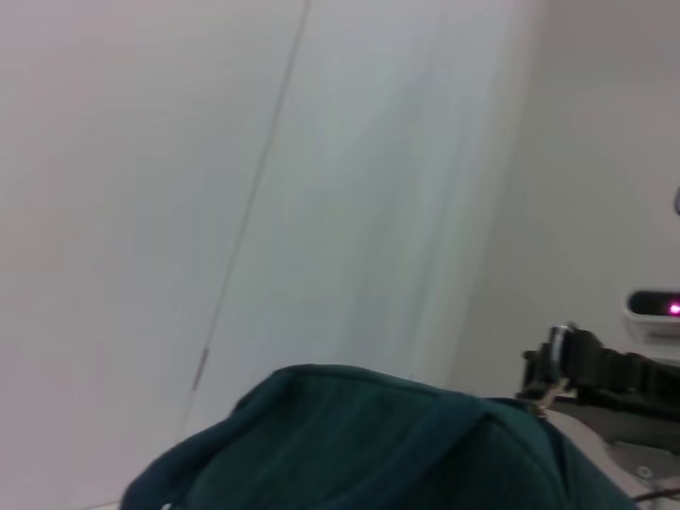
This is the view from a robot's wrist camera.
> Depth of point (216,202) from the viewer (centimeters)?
61cm
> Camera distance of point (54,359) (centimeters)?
48cm
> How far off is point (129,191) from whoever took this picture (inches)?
20in
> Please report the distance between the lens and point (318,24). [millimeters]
693mm
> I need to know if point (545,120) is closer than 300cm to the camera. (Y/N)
Y
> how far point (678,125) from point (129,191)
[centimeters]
151cm
